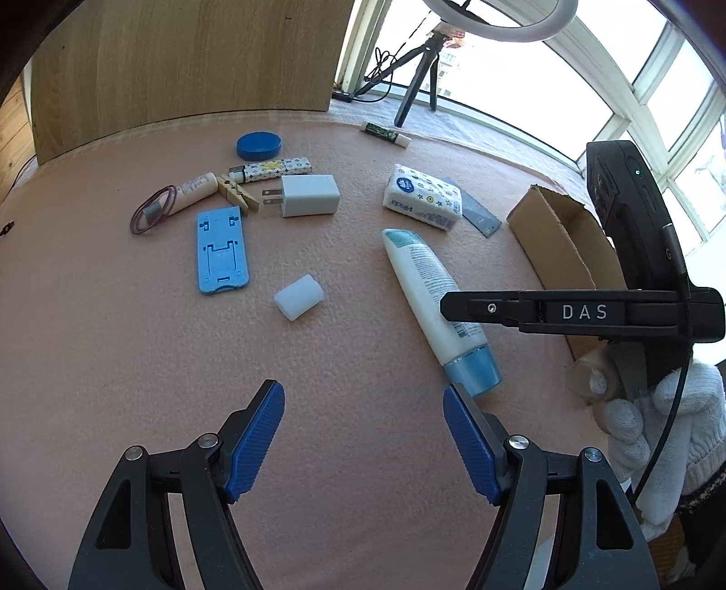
Q1. please estimate depth for the surface at (x=276, y=284)
(Unit: centimeters) Roughly is fine. Reply in plain English.
A1. I'd estimate 19 cm.

Q2. What's the distance to the surface at (x=561, y=459) from the camera position? (Unit: centimeters) Roughly is fine. Reply in plain English.
A2. Maybe 6 cm.

Q3. Which has the larger depth value, the surface at (x=596, y=308) or the surface at (x=427, y=429)? Reply in plain English.
A3. The surface at (x=427, y=429) lies farther out.

Q4. Depth to the surface at (x=234, y=192), please. (Unit: centimeters) Roughly is fine. Reply in plain English.
A4. Approximately 21 cm.

Q5. Can you tell me which is farther away, the surface at (x=316, y=179) or the surface at (x=280, y=408)? Reply in plain English.
A5. The surface at (x=316, y=179) is the more distant one.

